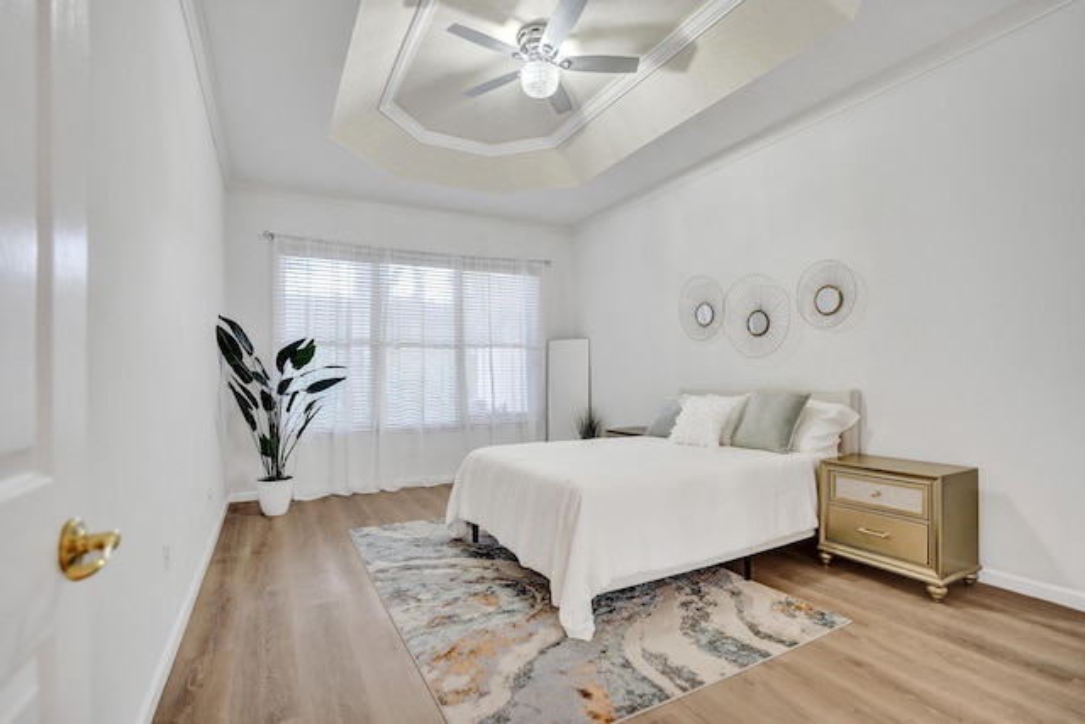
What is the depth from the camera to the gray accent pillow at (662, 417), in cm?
415.2
